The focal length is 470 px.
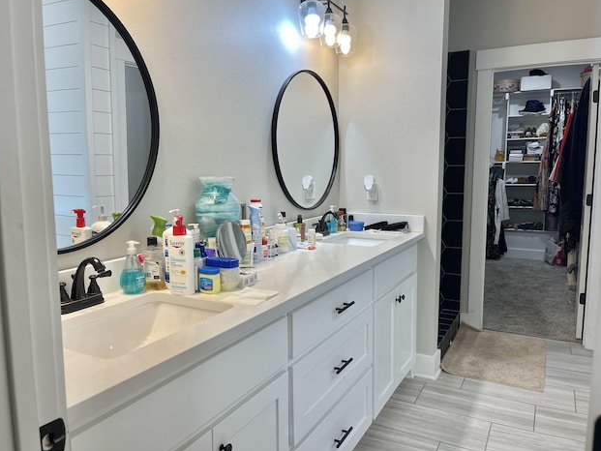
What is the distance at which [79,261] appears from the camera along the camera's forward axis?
1396 mm

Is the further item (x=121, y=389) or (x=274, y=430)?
(x=274, y=430)

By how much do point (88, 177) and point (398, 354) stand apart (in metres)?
1.74

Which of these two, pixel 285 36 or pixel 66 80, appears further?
pixel 285 36

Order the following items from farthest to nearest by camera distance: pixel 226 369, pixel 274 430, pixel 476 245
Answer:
1. pixel 476 245
2. pixel 274 430
3. pixel 226 369

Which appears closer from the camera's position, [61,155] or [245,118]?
[61,155]

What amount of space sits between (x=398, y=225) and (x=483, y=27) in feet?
5.81

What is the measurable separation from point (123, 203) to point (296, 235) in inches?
37.9

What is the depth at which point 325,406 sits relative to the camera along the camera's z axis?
164 cm

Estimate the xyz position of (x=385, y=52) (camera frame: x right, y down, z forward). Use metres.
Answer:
(0.51, -1.03, 2.79)

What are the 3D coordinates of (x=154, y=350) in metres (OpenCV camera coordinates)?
(-0.30, 0.26, 0.97)

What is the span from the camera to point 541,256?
6319 millimetres

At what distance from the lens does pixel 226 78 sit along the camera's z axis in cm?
196

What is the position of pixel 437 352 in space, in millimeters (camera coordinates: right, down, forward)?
(846, 784, 2889)

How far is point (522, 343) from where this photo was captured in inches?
132

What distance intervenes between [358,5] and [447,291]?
7.28 ft

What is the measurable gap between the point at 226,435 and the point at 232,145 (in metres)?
1.24

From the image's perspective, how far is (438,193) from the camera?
274 centimetres

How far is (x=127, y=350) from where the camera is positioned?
4.29ft

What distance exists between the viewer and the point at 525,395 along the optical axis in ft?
8.58

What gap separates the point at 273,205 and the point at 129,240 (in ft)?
3.01

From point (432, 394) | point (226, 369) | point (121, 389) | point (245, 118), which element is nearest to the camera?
point (121, 389)

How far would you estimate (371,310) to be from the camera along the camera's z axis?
2.03 m
